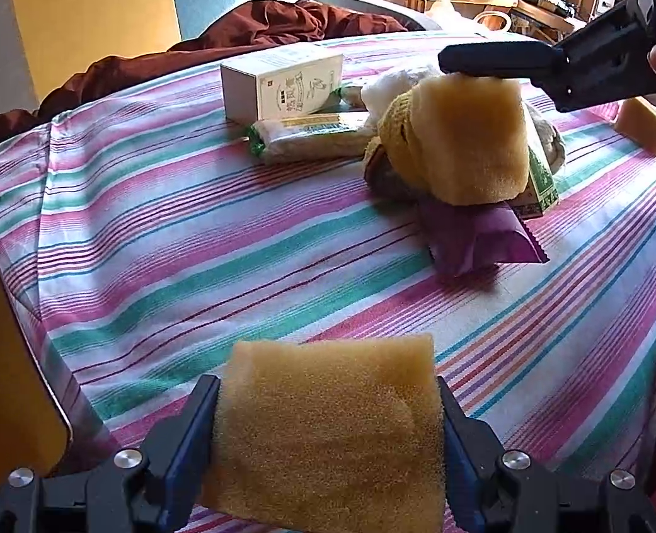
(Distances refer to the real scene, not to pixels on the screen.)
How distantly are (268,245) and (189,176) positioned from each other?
92 mm

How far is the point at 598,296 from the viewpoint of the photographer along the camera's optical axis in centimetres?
18.9

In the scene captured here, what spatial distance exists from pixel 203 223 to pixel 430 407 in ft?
0.570

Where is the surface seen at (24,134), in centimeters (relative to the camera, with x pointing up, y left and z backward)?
(15.1, 33.4, -31.3)

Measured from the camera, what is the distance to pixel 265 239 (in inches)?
8.41

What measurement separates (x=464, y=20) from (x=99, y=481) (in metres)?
1.329

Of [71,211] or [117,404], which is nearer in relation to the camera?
[117,404]

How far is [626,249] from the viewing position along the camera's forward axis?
8.60 inches

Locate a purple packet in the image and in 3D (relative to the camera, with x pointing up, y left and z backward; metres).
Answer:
[474,237], at (0.015, -0.075, -0.188)

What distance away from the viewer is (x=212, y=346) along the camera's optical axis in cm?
16.6

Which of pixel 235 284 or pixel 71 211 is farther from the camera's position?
pixel 71 211

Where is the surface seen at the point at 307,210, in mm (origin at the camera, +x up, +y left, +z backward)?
(33, 12, -229)

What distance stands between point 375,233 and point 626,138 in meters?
0.394

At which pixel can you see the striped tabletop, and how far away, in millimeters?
[172,243], 208 millimeters

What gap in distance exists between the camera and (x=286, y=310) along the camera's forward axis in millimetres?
180

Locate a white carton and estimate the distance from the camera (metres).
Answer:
[282, 84], 0.278 metres

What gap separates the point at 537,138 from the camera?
0.216m

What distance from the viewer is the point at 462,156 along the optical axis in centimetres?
17.6

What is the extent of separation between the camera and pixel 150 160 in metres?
0.266

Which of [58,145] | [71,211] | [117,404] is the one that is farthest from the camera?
[58,145]
